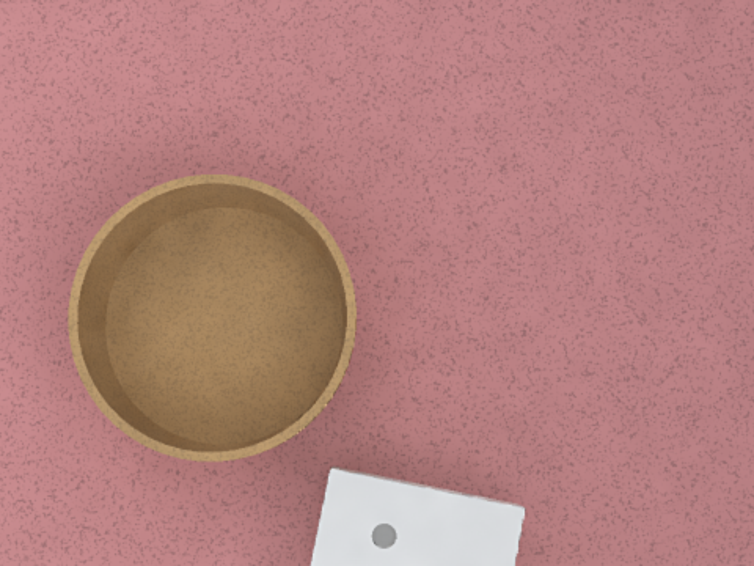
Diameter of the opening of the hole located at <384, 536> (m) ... 0.012 metres
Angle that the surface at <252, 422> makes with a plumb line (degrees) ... 90 deg
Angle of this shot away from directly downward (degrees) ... 6 deg
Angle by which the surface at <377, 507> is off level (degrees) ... 0 deg
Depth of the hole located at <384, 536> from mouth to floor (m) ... 0.011 metres
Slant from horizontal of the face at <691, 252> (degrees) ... 0 deg
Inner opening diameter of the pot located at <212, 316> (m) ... 0.128 metres
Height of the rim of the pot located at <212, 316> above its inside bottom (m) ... 0.049 metres
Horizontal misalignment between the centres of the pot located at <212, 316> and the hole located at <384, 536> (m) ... 0.132 metres
